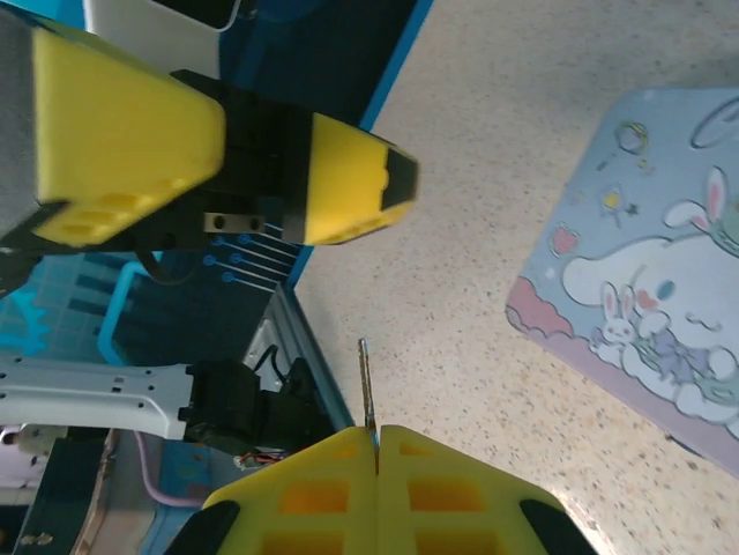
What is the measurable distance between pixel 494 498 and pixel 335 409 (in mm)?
450

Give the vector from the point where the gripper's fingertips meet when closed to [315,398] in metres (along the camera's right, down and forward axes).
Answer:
(-0.067, 0.103, 0.445)

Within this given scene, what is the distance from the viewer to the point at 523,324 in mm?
228

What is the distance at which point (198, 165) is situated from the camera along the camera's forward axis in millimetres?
99

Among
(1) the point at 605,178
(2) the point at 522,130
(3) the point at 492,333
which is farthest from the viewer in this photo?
(2) the point at 522,130

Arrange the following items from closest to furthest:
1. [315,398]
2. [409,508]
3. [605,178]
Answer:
[409,508], [605,178], [315,398]

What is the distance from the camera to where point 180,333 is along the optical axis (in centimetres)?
78.6

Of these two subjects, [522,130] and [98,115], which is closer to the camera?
[98,115]

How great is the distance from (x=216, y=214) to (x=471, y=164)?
297 millimetres

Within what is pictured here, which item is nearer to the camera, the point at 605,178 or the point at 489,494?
the point at 489,494

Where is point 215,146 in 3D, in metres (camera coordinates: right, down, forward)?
(-0.035, -0.030, 0.100)

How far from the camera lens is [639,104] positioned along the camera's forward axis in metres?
0.208

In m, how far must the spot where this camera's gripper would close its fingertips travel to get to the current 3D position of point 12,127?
0.104

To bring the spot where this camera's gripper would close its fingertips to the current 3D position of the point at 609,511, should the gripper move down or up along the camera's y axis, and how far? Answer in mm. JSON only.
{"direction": "down", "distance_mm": 87}

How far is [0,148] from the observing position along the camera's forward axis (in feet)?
0.328

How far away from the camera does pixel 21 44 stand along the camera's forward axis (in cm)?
9.0

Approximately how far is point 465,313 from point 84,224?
12.06 inches

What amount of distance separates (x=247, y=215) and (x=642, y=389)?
0.180m

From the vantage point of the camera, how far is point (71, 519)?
0.683 m

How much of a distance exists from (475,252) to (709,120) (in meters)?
0.219

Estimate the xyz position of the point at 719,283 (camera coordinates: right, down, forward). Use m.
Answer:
(0.124, 0.001, 0.160)

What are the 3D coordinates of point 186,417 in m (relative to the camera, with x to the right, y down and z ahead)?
(-0.178, 0.131, 0.434)

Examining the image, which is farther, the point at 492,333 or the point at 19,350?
the point at 19,350

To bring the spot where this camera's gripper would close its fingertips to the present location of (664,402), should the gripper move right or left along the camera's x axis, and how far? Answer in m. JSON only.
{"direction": "right", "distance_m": 0.106}

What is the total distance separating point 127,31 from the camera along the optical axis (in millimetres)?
153

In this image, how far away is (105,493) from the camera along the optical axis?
0.677 metres
